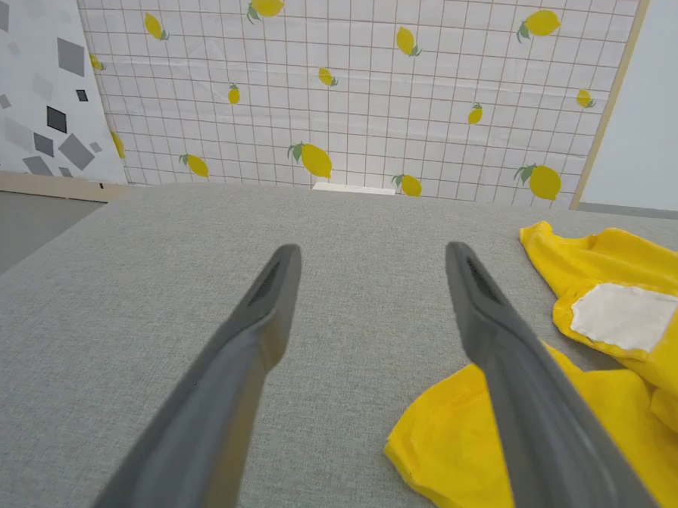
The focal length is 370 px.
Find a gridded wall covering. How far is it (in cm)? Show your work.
Location: (430, 84)
Edge pixels: (96, 73), (607, 101)
Size in the image = sqrt((607 - 96)^2 + (101 - 73)^2) = 512 px
True size: about 122.2 cm
Depth = focal length * true size / size in the image = 370 * 122.2 / 512 = 88.3 cm
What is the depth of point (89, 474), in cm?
17.6
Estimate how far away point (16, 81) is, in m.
0.94
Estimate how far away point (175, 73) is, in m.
0.89
